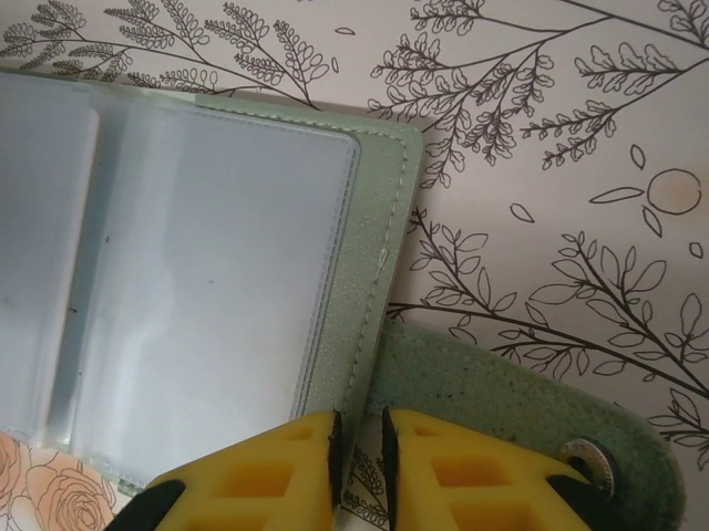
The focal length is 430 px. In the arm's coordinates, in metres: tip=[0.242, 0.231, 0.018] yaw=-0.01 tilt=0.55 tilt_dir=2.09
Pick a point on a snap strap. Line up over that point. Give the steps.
Snap strap: at (499, 387)
Spot straight below the gripper: (367, 425)
Error right in the picture ~ 0.028 m
Error up in the picture ~ 0.009 m
Picture right, in the arm's axes = (cos(yaw), sin(yaw)) = (cos(-0.01), sin(-0.01)) = (1.000, -0.010)
Picture up, in the arm's axes = (-sin(yaw), cos(yaw)) = (0.010, 1.000)
Move = error right * picture right + error up * picture up = 0.028 * (1.000, -0.010) + 0.009 * (0.010, 1.000) = (0.028, 0.009) m
Target = tip + move = (0.242, 0.231) + (0.028, 0.009) = (0.270, 0.240) m
Length of the move = sqrt(0.028**2 + 0.009**2) = 0.029 m
Lined up to begin with (within 0.02 m)? 0.029 >= 0.02, so no
